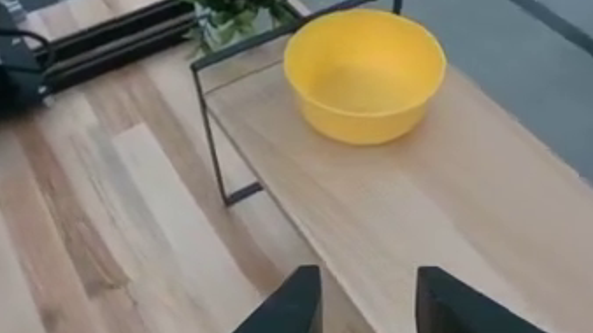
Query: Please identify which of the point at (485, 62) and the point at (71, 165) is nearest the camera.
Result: The point at (71, 165)
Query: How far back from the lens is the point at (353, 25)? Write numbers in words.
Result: Forty-six centimetres
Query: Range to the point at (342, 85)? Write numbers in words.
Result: Forty-six centimetres
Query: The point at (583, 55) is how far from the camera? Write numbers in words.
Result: One hundred ninety-five centimetres
